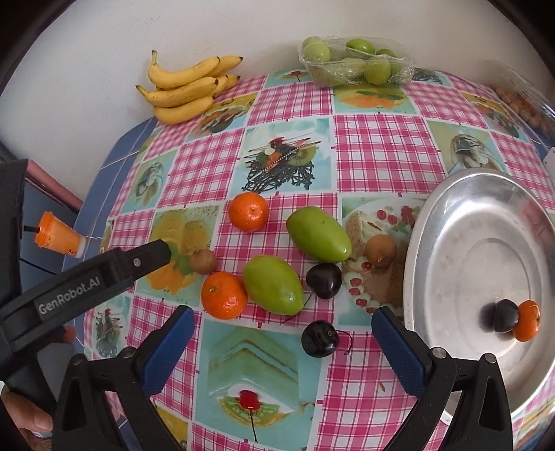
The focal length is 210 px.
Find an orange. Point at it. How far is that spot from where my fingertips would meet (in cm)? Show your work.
Where the fingertips would meet: pixel (283, 303), depth ≈ 12.9 cm
Orange: pixel (224, 296), depth ≈ 15.7 cm
Forward = object depth - fingertip depth = 15.7 - 12.9 = 2.8 cm
Right of the fingertips ≈ -4.5 cm
Down from the fingertips ≈ 0.4 cm
Total distance = √(forward² + right² + down²) = √(2.8² + (-4.5)² + 0.4²) = 5.3 cm
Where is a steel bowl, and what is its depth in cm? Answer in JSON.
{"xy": [455, 266], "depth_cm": 13.8}
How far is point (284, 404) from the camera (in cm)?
13.9
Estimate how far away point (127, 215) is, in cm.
29.2
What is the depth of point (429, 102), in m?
0.20
